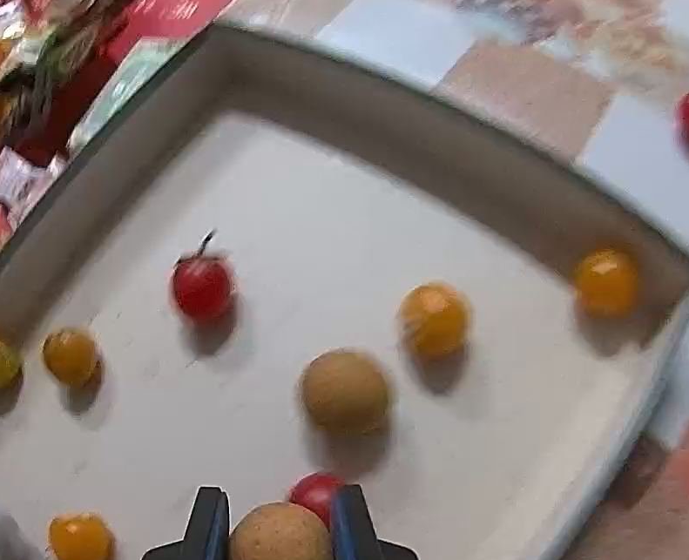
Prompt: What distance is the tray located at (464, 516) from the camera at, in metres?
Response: 0.148

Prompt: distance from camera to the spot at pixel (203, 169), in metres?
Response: 0.216

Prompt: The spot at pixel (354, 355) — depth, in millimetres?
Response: 152

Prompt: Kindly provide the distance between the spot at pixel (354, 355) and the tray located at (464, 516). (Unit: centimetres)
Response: 6.0

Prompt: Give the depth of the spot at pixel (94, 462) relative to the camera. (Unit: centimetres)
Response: 17.0

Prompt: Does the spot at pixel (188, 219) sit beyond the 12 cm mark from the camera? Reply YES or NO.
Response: YES

